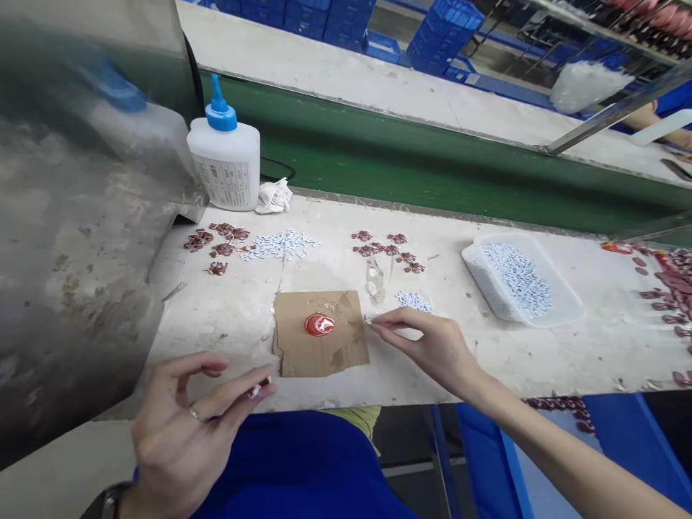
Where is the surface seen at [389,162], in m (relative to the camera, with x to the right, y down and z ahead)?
(0.095, -0.293, 0.536)

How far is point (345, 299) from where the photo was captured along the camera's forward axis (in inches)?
13.47

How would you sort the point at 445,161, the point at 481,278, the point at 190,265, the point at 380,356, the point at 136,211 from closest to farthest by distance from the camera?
the point at 136,211 → the point at 190,265 → the point at 380,356 → the point at 481,278 → the point at 445,161

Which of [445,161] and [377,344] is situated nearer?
[377,344]

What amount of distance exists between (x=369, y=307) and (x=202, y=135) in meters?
0.347

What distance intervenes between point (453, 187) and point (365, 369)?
21.57 inches

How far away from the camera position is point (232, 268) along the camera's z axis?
0.299 meters

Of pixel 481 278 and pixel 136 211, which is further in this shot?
pixel 481 278

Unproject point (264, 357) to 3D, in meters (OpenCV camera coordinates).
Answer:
(-0.104, 0.162, 0.268)

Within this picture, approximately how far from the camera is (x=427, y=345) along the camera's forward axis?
0.857ft

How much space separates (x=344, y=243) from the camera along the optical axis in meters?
0.391

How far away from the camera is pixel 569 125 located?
101.4 centimetres

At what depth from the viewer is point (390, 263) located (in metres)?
0.408

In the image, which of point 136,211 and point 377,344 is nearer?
point 136,211

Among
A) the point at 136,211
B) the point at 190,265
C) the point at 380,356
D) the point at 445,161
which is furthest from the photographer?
the point at 445,161

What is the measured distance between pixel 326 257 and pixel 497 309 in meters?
0.324

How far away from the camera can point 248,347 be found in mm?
267

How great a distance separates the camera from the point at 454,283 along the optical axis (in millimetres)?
443

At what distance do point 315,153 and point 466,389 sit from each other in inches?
21.66

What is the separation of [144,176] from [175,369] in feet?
0.630

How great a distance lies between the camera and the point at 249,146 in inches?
8.83

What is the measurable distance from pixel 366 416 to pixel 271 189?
1.876ft

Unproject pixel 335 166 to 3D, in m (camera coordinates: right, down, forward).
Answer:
(-0.024, -0.256, 0.472)
